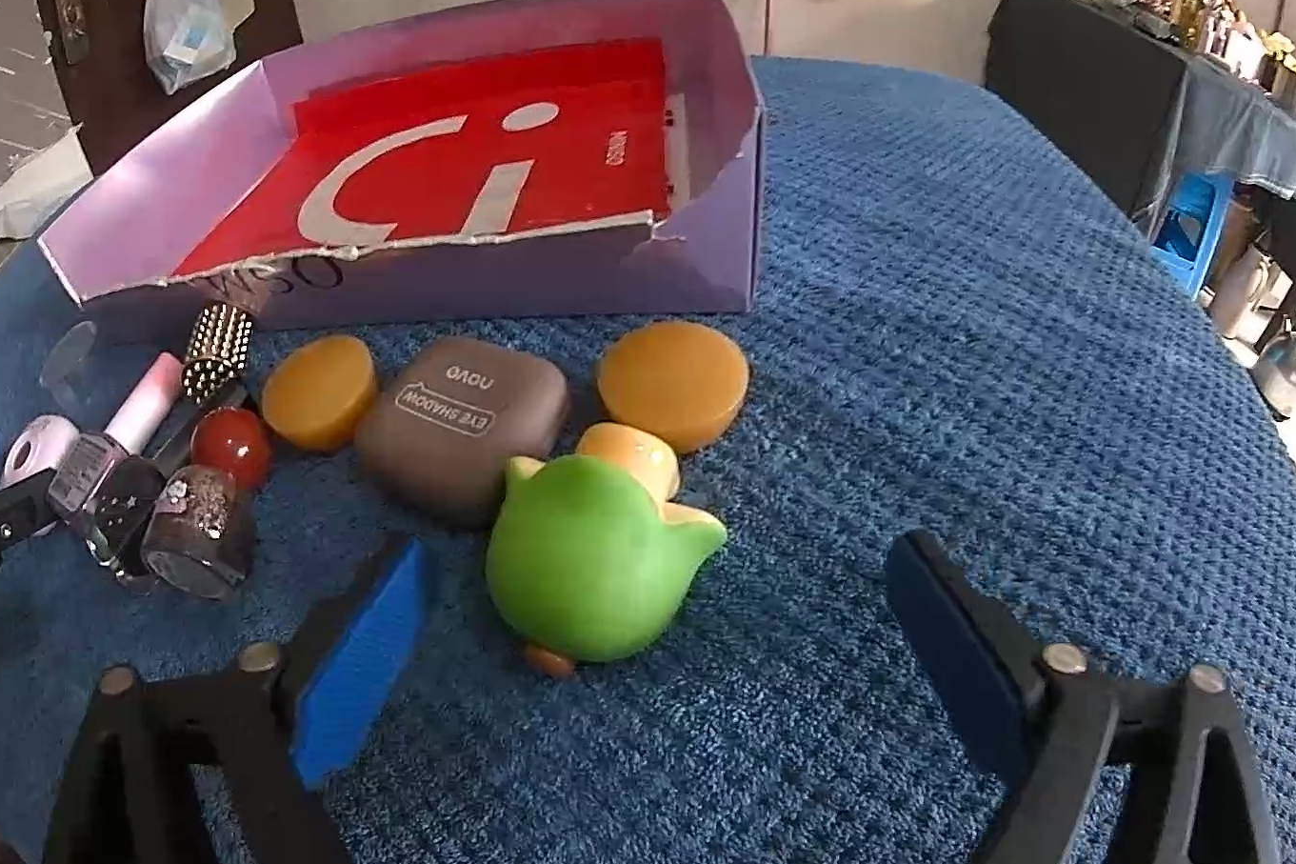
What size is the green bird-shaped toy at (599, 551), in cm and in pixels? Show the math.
Real span ≈ 3.9 cm
Edges: (543, 463), (656, 638)
Apparent span = √((656 - 543)² + (638 - 463)²) = 208 px
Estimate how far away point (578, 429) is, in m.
0.151
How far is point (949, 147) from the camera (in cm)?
27.4
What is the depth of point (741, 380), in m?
0.141
